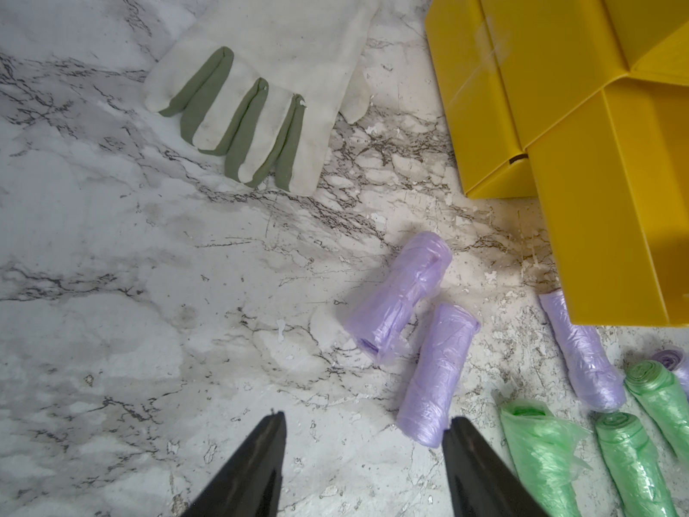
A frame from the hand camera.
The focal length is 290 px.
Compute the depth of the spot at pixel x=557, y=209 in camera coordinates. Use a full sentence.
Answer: The spot at pixel x=557, y=209 appears at a camera distance of 195 millimetres.
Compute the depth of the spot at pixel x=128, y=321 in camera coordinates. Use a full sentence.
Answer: The spot at pixel x=128, y=321 appears at a camera distance of 201 millimetres.
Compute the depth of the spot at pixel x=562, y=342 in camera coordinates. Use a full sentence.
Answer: The spot at pixel x=562, y=342 appears at a camera distance of 261 millimetres.
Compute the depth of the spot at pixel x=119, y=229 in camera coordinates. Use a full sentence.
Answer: The spot at pixel x=119, y=229 appears at a camera distance of 213 millimetres.
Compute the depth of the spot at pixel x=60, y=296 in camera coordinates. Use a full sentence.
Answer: The spot at pixel x=60, y=296 appears at a camera distance of 197 millimetres.
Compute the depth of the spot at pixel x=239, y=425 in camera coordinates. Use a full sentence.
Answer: The spot at pixel x=239, y=425 appears at a camera distance of 200 millimetres.
